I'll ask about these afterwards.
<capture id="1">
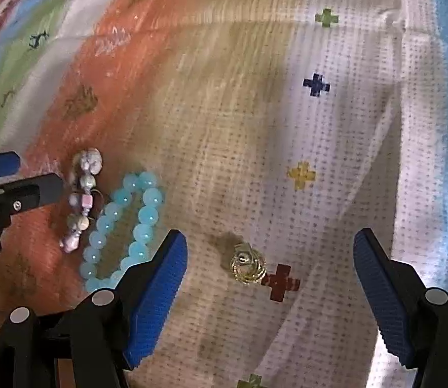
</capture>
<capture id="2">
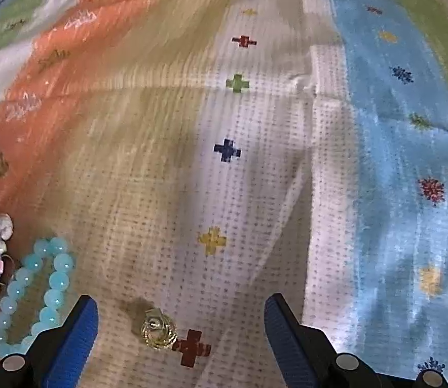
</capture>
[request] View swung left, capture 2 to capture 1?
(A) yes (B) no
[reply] A
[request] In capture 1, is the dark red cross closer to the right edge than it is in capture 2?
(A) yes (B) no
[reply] A
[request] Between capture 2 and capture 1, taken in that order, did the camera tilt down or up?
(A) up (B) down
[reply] B
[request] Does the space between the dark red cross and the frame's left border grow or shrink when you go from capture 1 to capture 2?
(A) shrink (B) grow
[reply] A
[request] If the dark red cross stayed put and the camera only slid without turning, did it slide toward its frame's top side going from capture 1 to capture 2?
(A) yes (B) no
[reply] A
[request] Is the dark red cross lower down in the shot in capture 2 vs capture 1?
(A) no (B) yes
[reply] B
